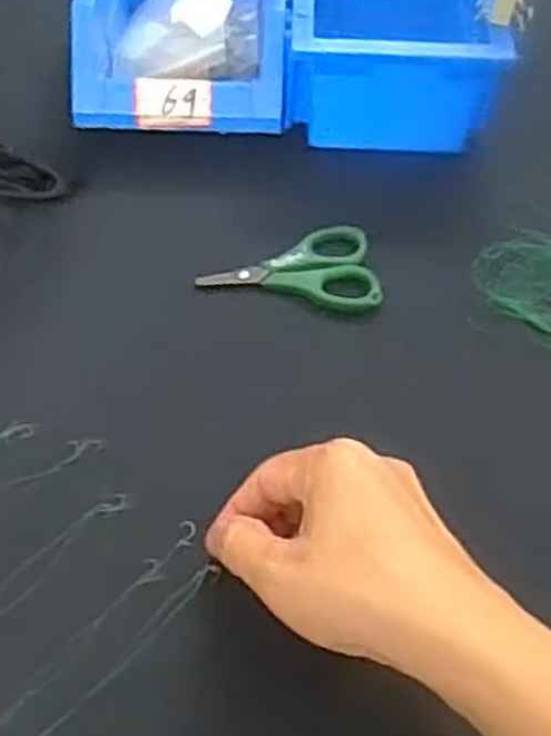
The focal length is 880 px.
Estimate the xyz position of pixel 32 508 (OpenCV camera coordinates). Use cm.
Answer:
(-10.9, 6.3, 39.6)

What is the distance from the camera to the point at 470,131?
0.546 meters

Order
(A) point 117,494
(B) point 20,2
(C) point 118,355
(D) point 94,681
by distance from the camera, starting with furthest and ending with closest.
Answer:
1. (B) point 20,2
2. (C) point 118,355
3. (A) point 117,494
4. (D) point 94,681

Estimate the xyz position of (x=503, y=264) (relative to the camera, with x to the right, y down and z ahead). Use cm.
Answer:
(12.8, -5.8, 50.0)

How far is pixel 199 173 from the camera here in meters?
0.549

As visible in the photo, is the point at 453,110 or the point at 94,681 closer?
the point at 94,681

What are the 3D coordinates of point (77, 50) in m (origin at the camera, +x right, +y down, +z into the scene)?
(-0.117, -0.187, 0.515)

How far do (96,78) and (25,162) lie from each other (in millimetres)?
68

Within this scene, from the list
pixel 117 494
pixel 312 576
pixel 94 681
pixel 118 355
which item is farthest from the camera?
pixel 118 355

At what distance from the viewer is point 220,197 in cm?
54.5

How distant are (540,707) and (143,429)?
226 mm

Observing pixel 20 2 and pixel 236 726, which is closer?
pixel 236 726

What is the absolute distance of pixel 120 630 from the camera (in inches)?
14.23

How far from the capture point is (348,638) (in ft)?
0.999

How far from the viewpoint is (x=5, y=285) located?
0.482 meters

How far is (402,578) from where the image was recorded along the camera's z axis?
0.298m

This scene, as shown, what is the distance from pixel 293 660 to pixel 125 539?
0.089 metres

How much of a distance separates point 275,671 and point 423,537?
10.6 cm

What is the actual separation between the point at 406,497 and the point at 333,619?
5.1 centimetres

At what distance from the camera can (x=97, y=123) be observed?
1.711 feet

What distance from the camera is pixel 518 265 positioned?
49.7 cm

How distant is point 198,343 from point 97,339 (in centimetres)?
5.3

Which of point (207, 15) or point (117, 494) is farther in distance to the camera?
point (207, 15)
